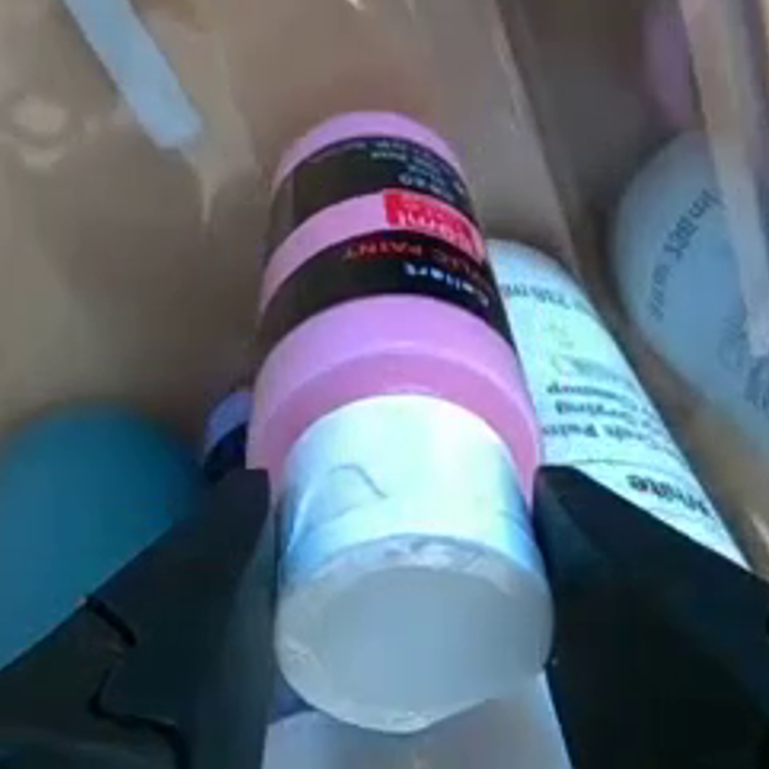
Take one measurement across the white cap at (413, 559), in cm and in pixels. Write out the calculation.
True size ~ 3.2 cm
Edge pixels: (413, 397), (413, 729)
Apparent size = 729 - 397 = 332 px
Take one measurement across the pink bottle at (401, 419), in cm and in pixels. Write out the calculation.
True size ~ 3.0 cm
Edge pixels: (251, 430), (534, 411)
Apparent size = sqrt((534 - 251)**2 + (430 - 411)**2) = 284 px
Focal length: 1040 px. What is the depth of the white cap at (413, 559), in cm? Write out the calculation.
Distance = focal length * true size / apparent size = 1040 * 3.2 / 332 = 10.0 cm
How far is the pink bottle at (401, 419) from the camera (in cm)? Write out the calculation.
Distance = focal length * true size / apparent size = 1040 * 3.0 / 284 = 11.0 cm
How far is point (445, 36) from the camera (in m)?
0.179
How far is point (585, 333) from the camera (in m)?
0.180
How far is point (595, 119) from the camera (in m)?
0.183
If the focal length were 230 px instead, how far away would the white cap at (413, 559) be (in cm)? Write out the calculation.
Distance = focal length * true size / apparent size = 230 * 3.2 / 332 = 2.2 cm
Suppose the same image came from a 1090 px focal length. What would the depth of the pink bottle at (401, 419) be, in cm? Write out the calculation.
Distance = focal length * true size / apparent size = 1090 * 3.0 / 284 = 11.5 cm
